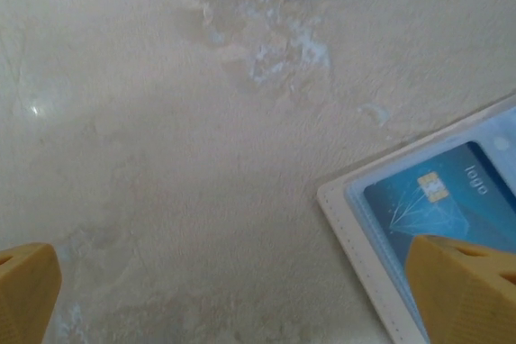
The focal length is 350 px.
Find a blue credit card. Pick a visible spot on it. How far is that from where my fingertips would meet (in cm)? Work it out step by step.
Where the fingertips would meet: at (229, 254), depth: about 9.4 cm
Blue credit card: at (452, 195), depth: about 14.3 cm
Forward = object depth - fingertip depth = 14.3 - 9.4 = 4.9 cm
Right of the fingertips: about 9.2 cm
Down from the fingertips: about -0.6 cm
Distance = sqrt(forward^2 + right^2 + down^2) = sqrt(4.9^2 + 9.2^2 + (-0.6)^2) = 10.4 cm
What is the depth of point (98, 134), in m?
0.19
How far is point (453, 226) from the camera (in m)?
0.14
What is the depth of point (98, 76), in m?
0.20
